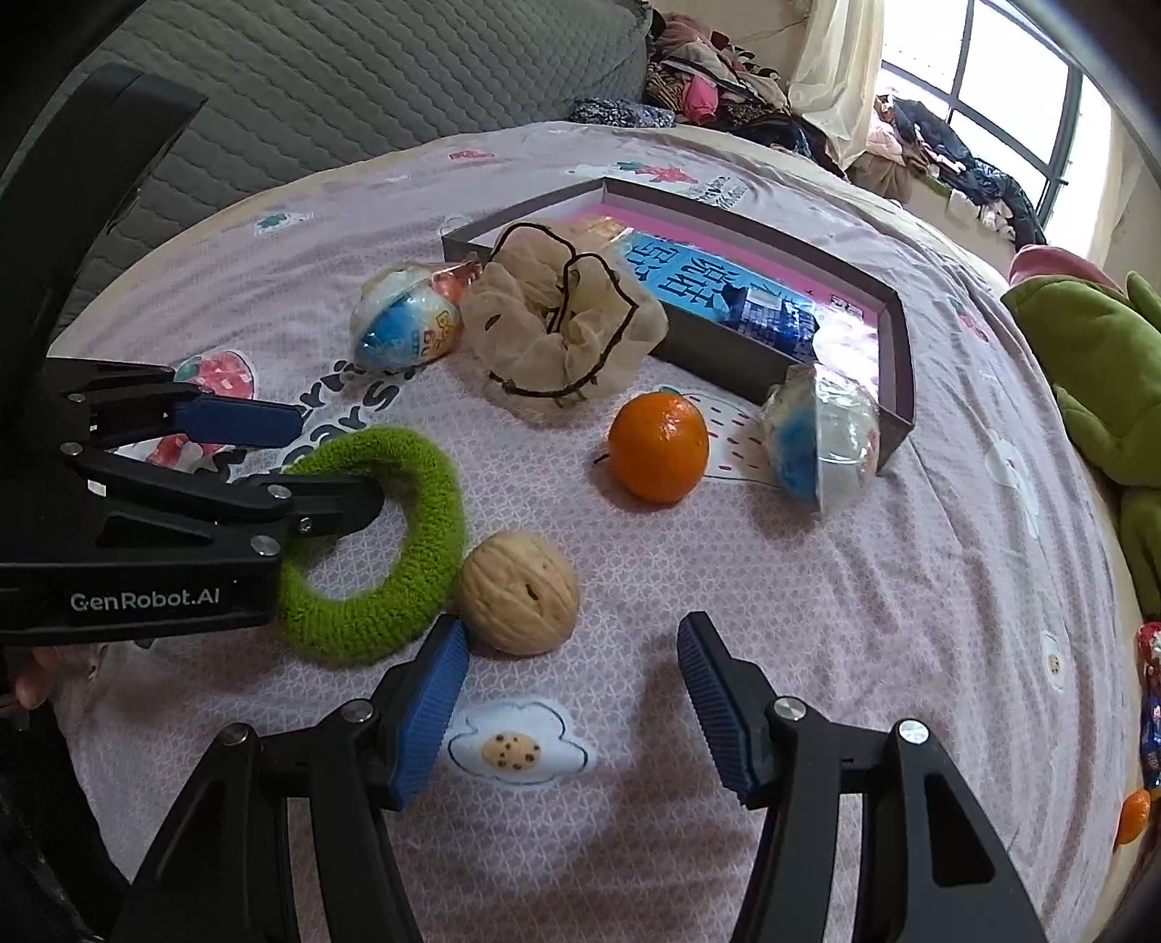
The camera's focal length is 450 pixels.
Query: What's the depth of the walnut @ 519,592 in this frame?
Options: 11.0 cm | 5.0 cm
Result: 11.0 cm
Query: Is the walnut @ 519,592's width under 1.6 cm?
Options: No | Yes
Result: No
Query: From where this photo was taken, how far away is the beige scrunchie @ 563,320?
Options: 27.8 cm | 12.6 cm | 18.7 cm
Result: 18.7 cm
